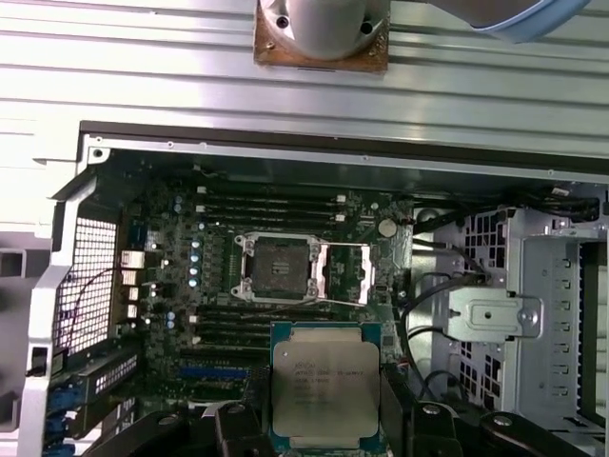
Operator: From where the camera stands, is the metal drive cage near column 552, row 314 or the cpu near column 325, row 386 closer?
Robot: The cpu
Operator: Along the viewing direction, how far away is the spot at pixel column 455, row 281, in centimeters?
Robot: 34.7 centimeters
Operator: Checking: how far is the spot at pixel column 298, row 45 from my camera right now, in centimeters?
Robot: 42.3 centimeters
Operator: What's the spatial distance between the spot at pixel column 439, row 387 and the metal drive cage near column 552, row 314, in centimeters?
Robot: 14.7 centimeters
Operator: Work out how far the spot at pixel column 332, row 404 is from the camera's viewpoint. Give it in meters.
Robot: 0.150 meters
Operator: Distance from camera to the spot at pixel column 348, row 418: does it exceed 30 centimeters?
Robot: No
